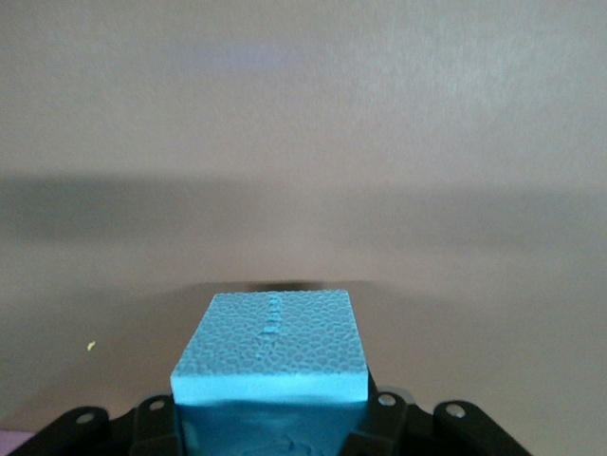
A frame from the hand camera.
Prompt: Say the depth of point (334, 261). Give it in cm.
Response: 18.4cm.

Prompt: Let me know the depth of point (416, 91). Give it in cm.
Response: 16.7cm.

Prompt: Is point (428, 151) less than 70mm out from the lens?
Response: No.

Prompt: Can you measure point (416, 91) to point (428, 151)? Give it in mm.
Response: 28mm.

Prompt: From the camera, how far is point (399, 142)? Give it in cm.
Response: 17.2cm.

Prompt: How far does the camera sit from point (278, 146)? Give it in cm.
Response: 16.9cm.

